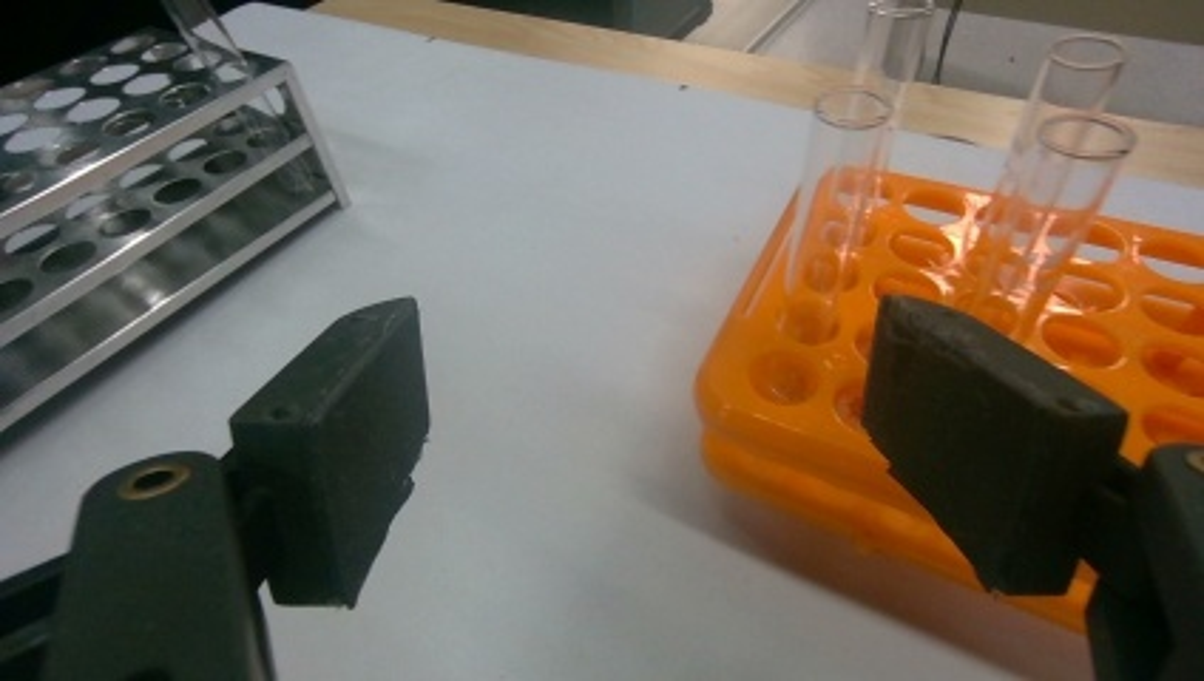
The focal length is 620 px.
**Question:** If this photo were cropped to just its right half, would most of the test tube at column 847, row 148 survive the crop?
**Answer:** yes

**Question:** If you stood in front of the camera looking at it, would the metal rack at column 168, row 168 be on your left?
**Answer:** no

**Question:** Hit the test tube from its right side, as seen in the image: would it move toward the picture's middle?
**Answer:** yes

